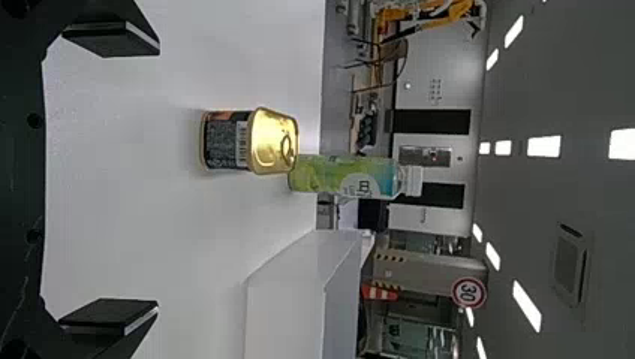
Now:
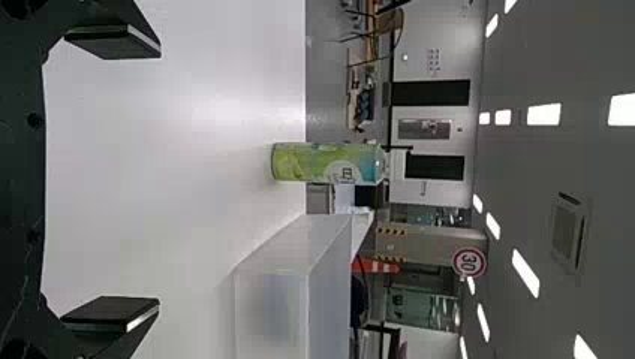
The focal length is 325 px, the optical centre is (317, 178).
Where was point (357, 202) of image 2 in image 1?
[360, 225]
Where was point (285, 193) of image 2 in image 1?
[298, 205]
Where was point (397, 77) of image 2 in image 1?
[399, 104]
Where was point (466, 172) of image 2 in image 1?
[466, 201]
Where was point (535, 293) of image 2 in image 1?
[537, 328]
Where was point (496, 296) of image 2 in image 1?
[496, 330]
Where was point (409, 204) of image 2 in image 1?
[408, 231]
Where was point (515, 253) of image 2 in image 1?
[516, 285]
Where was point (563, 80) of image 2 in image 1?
[563, 113]
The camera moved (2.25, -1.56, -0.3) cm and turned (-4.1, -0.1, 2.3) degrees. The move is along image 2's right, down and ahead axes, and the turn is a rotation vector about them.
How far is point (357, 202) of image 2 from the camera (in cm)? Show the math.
Same point in image 1: (360, 225)
Lens distortion: small
Without the rotation = (360, 225) rotated by (4.1, 0.1, -2.3) degrees = (362, 200)
Disparity in x = 362 - 357 = 5 px, too small to triangulate
Depth ≈ 161.4 cm
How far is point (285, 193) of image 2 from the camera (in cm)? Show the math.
Same point in image 1: (298, 205)
Lens distortion: small
Without the rotation = (298, 205) rotated by (4.1, 0.1, -2.3) degrees = (299, 182)
Disparity in x = 299 - 285 = 14 px
Pixels from centre = 299 - 317 = -18 px
Depth = (focal length * move right - pixels from centre * move ahead) / disparity = (325 * 2.25 - (-18) * (-0.3)) / 14 = (731.25 - 5.4) / 14 = 725.85 / 14 = 51.8 cm
